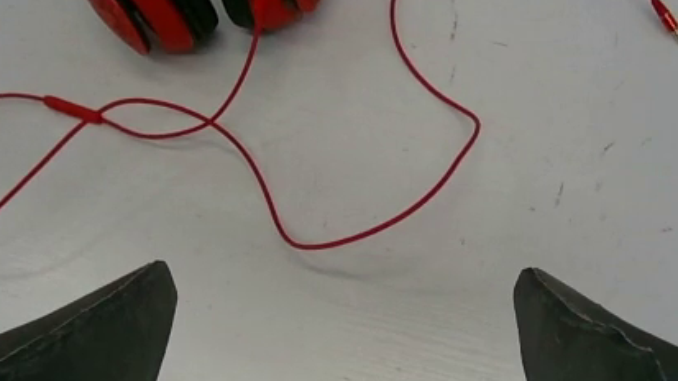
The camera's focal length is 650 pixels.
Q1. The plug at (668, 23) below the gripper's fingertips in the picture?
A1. no

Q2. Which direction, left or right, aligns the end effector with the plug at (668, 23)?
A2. right

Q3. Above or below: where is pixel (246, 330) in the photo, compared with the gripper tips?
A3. below

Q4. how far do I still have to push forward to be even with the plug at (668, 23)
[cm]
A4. 27.3

